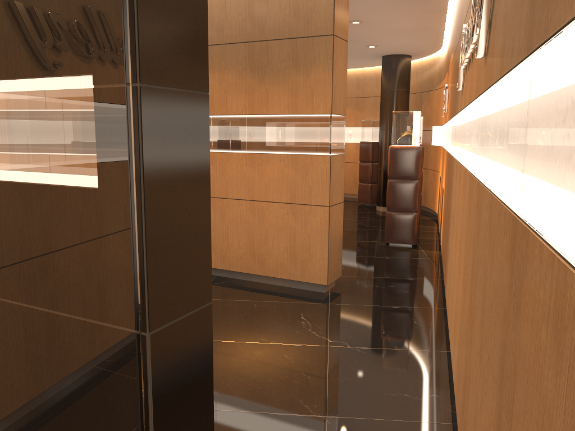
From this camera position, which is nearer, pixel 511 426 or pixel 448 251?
pixel 511 426

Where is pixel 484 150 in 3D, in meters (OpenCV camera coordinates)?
(0.86, -0.28, 2.17)

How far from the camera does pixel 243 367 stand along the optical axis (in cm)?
356

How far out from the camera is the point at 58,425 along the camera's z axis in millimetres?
1410

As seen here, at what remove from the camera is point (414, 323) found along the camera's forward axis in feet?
14.5

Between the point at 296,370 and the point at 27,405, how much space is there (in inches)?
95.8

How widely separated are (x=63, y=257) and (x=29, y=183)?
9.5 inches

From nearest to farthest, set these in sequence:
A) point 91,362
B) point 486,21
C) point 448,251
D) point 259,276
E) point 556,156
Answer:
point 556,156
point 91,362
point 486,21
point 448,251
point 259,276

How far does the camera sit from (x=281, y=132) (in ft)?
17.0

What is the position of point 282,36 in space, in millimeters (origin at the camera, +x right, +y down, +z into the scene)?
(-48, -1800, 5010)

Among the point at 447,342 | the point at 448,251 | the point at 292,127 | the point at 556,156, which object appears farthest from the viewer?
the point at 292,127

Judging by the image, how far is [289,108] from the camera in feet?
16.7

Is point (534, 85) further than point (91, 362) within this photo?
No

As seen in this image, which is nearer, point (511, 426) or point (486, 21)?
point (511, 426)

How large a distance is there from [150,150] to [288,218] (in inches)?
141

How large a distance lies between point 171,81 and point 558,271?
1419mm

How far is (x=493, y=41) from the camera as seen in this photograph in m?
2.01

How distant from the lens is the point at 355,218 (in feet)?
32.9

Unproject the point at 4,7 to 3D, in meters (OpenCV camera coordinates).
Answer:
(-0.66, -0.49, 1.16)

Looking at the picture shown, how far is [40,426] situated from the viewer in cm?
134

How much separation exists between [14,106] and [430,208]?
10.1 meters

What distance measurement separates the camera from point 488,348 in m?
1.65

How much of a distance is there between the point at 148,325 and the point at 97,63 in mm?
911
